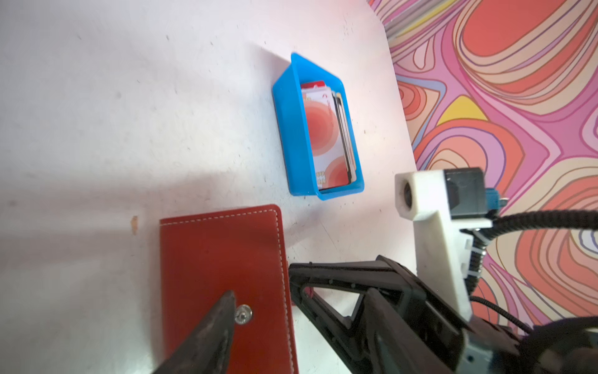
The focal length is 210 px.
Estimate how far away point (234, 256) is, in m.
0.11
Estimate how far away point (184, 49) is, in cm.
15.7
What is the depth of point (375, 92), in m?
0.47
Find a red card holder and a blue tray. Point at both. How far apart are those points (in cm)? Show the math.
Red card holder: at (223, 250), depth: about 11.2 cm
Blue tray: at (302, 72), depth: about 20.7 cm
Difference in the image plane: about 14.3 cm
Depth difference = 20.7 - 11.2 = 9.5 cm
Total distance = sqrt(difference in the image plane^2 + depth difference^2) = sqrt(14.3^2 + 9.5^2) = 17.2 cm
